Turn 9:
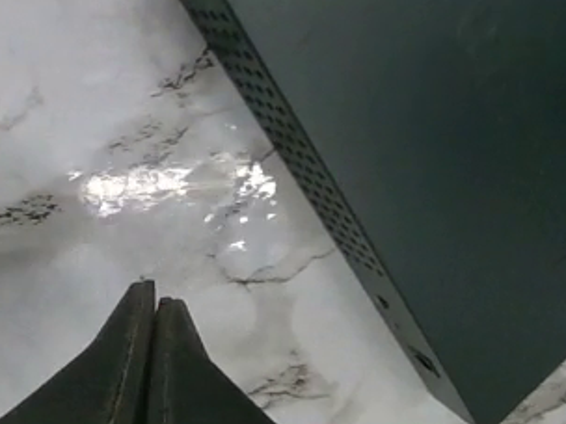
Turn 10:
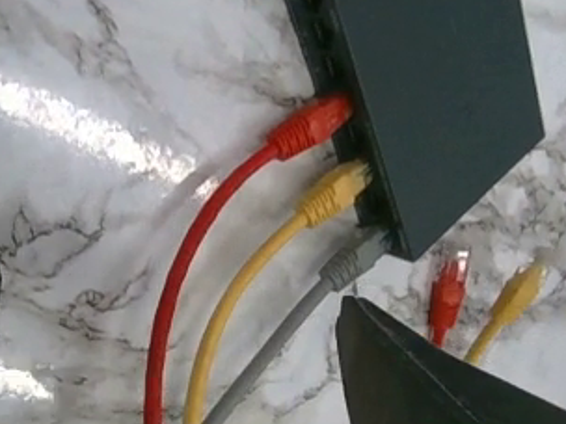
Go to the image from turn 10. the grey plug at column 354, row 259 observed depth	30 cm.
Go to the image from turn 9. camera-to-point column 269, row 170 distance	19 cm.
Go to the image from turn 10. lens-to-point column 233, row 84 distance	26 cm.
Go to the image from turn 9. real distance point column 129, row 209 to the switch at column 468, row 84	9 cm.
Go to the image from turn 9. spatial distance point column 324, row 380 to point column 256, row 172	7 cm.
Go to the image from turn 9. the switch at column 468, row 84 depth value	18 cm.
